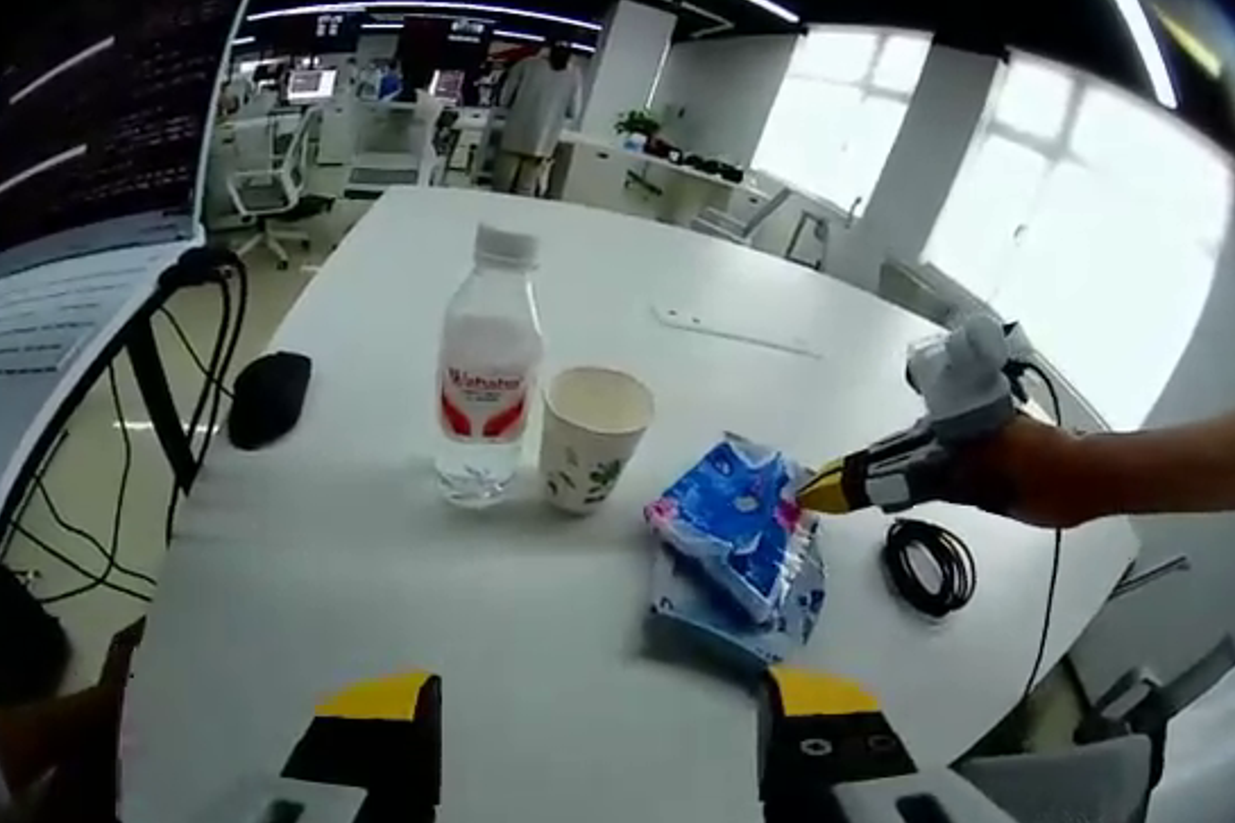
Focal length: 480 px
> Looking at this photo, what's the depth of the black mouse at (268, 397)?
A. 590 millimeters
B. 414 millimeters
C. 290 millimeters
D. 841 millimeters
C. 290 millimeters
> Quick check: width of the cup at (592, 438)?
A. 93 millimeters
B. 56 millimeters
B. 56 millimeters
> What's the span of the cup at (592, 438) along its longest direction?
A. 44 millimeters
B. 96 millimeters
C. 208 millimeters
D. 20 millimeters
B. 96 millimeters
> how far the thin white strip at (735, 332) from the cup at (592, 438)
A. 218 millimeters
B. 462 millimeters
B. 462 millimeters
